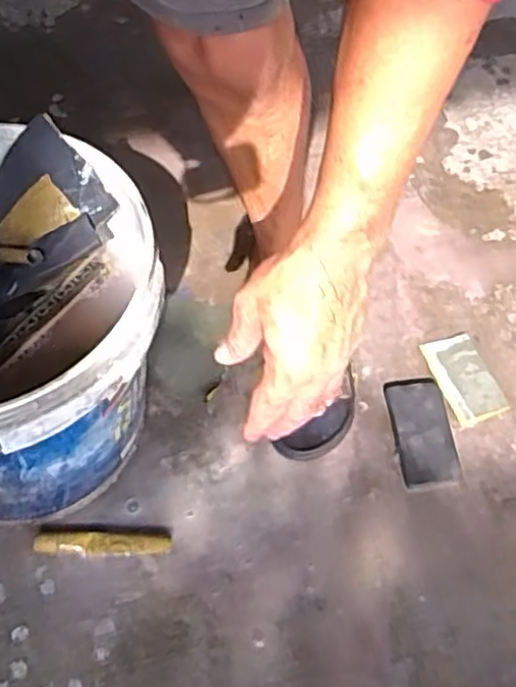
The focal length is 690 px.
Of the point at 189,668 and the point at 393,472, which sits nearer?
the point at 189,668

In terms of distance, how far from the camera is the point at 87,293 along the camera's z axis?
670 mm

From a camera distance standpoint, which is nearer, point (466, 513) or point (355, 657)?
point (355, 657)

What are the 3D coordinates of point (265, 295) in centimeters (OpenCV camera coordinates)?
(0.4, -3.3, 45.1)

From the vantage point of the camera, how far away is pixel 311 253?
1.390 feet

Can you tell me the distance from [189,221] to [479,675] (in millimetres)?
654

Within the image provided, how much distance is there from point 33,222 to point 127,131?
0.483 metres

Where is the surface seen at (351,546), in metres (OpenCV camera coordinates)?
(0.102, 0.216, 0.798)

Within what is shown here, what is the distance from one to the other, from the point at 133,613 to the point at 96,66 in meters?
0.874

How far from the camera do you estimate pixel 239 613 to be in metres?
0.752

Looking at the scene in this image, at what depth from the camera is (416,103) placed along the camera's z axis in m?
0.375

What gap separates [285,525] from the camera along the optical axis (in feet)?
2.622

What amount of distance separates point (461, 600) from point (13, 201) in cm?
62.2

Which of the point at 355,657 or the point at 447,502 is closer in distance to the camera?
the point at 355,657

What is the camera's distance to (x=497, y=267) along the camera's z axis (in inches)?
40.23

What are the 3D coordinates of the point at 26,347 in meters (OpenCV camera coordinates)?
(-0.210, 0.001, 0.633)

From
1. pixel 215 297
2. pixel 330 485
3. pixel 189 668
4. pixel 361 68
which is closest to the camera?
pixel 361 68

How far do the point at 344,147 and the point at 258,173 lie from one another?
10.64 inches

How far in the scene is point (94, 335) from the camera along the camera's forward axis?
667mm

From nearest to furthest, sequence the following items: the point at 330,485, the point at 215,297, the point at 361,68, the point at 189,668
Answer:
the point at 361,68
the point at 189,668
the point at 330,485
the point at 215,297

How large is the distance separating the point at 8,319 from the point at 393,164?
1.278 ft

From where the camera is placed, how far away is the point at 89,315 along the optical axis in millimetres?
668

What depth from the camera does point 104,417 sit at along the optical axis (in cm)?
64.3
